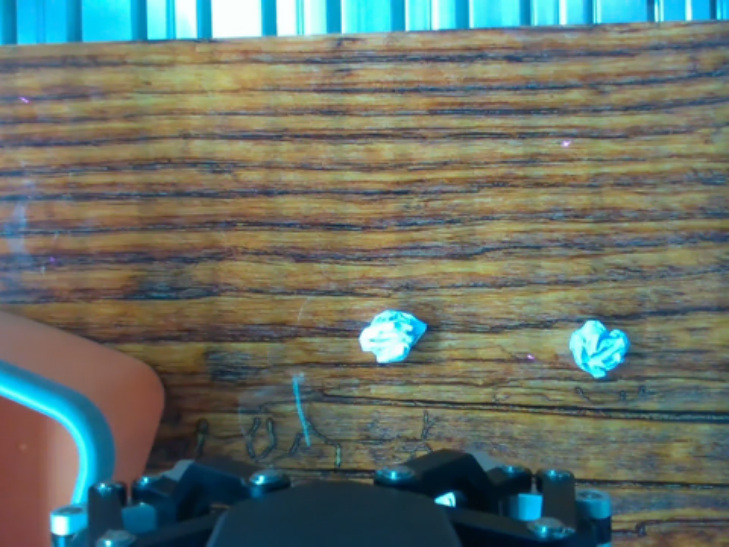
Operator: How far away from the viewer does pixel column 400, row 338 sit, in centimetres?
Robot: 40.1 centimetres
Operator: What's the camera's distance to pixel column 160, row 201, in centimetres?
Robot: 41.5 centimetres
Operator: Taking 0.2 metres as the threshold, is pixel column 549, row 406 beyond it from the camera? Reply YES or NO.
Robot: YES
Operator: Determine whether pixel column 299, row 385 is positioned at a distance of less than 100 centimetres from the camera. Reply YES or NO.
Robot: YES
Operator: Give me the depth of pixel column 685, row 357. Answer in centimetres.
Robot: 43.2 centimetres
